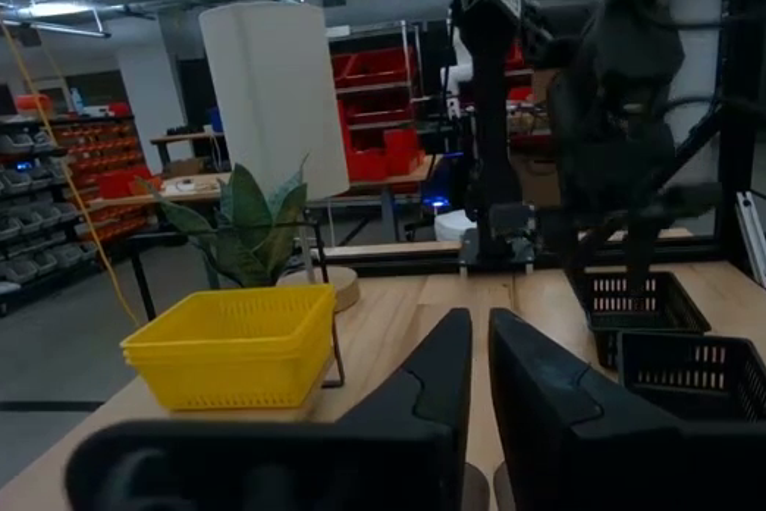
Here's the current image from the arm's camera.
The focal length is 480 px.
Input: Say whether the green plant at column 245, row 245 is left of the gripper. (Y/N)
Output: Y
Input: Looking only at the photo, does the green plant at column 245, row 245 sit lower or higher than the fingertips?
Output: higher
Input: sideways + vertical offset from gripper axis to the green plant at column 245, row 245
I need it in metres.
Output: left: 0.218m, down: 0.108m
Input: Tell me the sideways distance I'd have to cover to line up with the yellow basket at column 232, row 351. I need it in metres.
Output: left: 0.182m
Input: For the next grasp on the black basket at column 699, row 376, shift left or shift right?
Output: right
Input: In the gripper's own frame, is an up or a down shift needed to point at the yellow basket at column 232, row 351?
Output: down
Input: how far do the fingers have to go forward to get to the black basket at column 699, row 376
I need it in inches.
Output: about 11.3in
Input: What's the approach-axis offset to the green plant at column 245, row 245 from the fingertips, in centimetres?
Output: about 36.8cm
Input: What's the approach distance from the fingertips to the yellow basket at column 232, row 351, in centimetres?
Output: about 23.4cm
